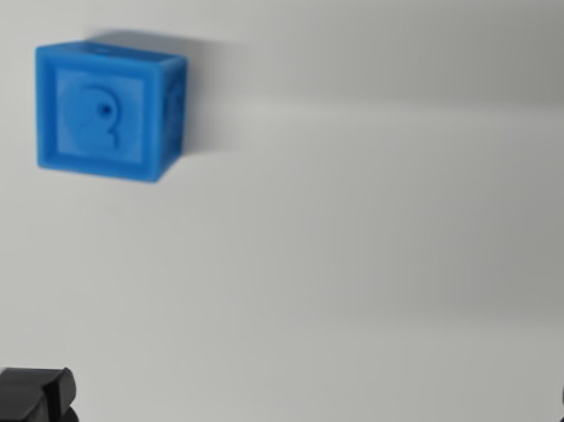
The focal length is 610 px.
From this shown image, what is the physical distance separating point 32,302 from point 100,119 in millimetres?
143

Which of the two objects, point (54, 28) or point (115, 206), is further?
point (115, 206)

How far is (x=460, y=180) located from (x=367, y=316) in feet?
0.313

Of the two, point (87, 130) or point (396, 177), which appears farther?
point (396, 177)

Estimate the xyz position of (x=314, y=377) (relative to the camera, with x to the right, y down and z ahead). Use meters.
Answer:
(0.020, 0.101, 0.367)

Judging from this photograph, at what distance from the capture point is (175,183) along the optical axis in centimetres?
34.0

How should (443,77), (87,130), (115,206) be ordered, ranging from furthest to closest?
(115,206), (443,77), (87,130)

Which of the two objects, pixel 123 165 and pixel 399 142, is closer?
pixel 123 165

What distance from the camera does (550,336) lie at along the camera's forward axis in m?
0.346

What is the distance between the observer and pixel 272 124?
0.326 metres

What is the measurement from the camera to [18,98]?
335 millimetres

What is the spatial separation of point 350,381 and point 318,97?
0.561 ft

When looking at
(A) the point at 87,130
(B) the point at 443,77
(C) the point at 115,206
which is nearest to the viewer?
(A) the point at 87,130

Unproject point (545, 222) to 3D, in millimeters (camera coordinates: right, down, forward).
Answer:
(145, 6, 327)

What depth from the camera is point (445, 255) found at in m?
0.338

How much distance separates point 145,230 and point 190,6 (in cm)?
12.3

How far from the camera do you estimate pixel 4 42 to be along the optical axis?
327mm

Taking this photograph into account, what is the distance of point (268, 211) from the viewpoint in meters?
0.340

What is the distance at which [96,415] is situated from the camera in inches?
15.22

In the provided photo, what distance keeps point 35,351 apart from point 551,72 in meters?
0.330

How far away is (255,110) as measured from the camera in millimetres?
325

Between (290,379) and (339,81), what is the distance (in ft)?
0.586

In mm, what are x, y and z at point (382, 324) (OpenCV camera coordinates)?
(59, 67, 353)
